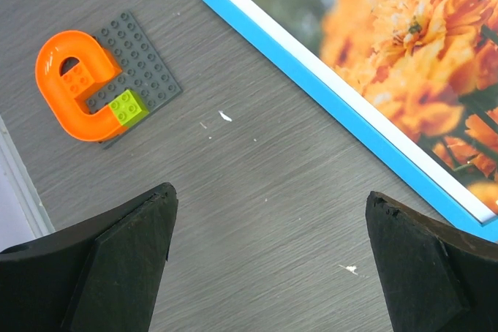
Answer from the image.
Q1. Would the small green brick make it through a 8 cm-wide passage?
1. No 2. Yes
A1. 2

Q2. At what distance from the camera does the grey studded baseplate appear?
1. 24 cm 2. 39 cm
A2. 2

